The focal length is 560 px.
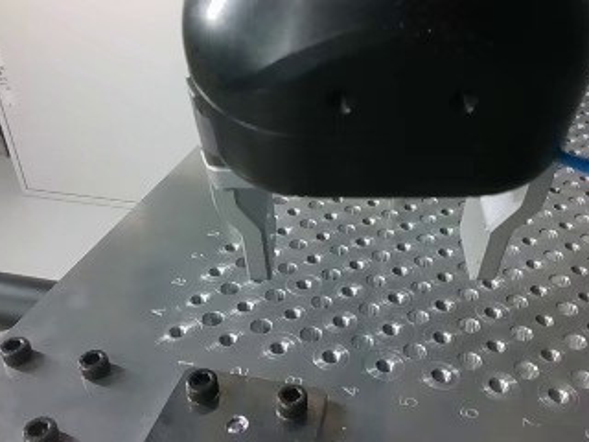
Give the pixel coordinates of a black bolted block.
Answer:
[242,406]

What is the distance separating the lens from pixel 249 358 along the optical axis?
0.205 metres

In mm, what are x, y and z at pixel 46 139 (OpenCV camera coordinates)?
(-669, -221, 1579)

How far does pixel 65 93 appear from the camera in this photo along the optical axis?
1.487m

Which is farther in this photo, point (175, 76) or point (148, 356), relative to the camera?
point (175, 76)

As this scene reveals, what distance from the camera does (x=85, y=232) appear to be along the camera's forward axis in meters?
1.513

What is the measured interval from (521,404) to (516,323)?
0.043 m

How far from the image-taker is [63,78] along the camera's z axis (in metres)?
1.464

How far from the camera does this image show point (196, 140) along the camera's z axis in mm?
1465

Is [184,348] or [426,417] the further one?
[184,348]

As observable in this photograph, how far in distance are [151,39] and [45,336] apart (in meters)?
1.246

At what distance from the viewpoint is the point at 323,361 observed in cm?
20.2

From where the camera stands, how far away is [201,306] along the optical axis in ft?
0.754

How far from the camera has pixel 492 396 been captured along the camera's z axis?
18.7 cm

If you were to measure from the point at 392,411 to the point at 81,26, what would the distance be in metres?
1.405

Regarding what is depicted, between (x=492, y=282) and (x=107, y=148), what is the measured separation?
1448 millimetres

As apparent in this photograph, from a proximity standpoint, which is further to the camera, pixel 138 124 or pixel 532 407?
pixel 138 124

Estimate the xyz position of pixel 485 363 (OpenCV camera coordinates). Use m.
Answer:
(0.070, 0.052, 0.200)
